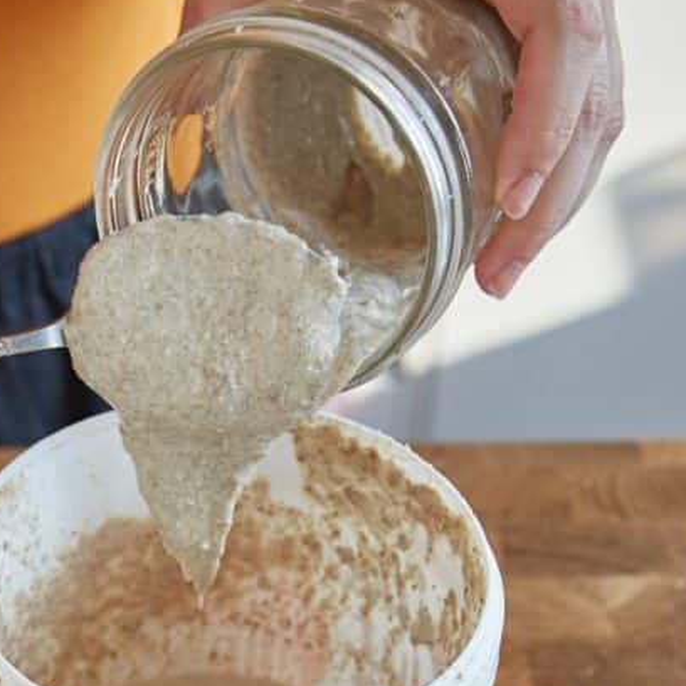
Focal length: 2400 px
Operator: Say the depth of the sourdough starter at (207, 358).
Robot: roughly 56.0 centimetres
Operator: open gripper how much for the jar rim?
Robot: roughly 7.8 centimetres
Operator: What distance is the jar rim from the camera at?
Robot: roughly 52.2 centimetres
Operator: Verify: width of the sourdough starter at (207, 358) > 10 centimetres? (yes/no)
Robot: no
